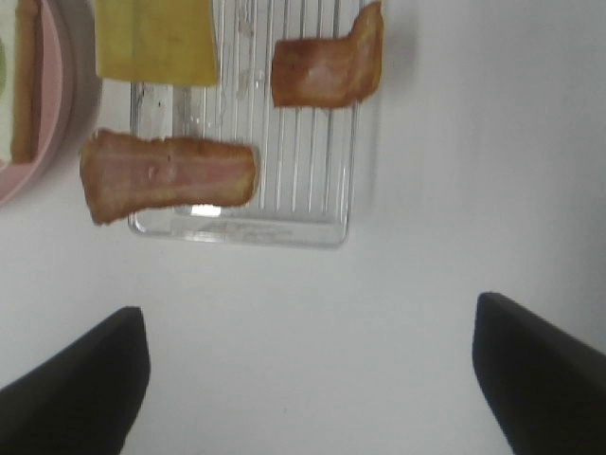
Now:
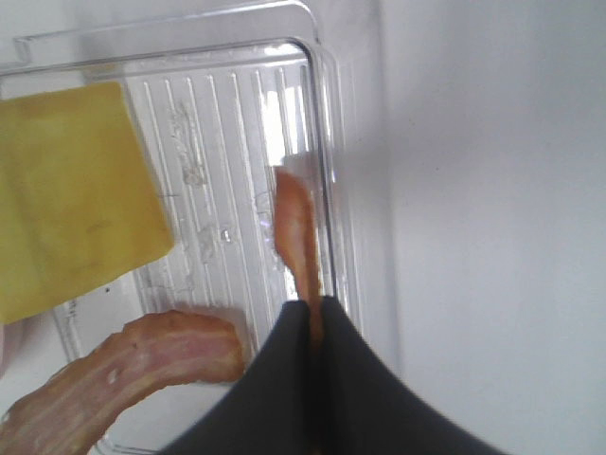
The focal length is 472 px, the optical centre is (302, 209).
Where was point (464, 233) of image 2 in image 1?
[433, 93]
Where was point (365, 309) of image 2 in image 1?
[355, 151]
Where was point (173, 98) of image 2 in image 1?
out of view
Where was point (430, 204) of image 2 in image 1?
[412, 69]
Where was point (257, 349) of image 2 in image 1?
[263, 184]
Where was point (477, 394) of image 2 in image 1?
[428, 225]
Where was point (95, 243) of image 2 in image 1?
[171, 48]
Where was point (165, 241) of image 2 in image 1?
[212, 76]
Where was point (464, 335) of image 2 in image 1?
[424, 174]
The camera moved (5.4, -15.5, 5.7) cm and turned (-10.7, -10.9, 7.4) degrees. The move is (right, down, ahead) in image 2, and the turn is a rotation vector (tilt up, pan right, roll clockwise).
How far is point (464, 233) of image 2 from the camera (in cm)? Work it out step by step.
Same point in image 1: (433, 93)
Lens distortion: small
Corrected for the turn = (433, 93) rotated by (10.7, 10.9, -7.4) degrees = (525, -45)
Shift in y = -45 - 233 = -278 px
Pixels from centre = -45 - 209 = -254 px
Depth = (focal length * move down - pixels from centre * move ahead) / shift = (472 * (-15.5) - (-254) * 5.7) / (-278) = (-7316 - (-1447.8)) / (-278) = -5868.2 / (-278) = 21.1 cm
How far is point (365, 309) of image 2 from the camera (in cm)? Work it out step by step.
Same point in image 1: (355, 151)
Lens distortion: small
Corrected for the turn = (355, 151) rotated by (10.7, 10.9, -7.4) degrees = (439, 41)
Shift in y = 41 - 309 = -268 px
Pixels from centre = 41 - 209 = -168 px
Depth = (focal length * move down - pixels from centre * move ahead) / shift = (472 * (-15.5) - (-168) * 5.7) / (-268) = (-7316 - (-957.6)) / (-268) = -6358.4 / (-268) = 23.7 cm
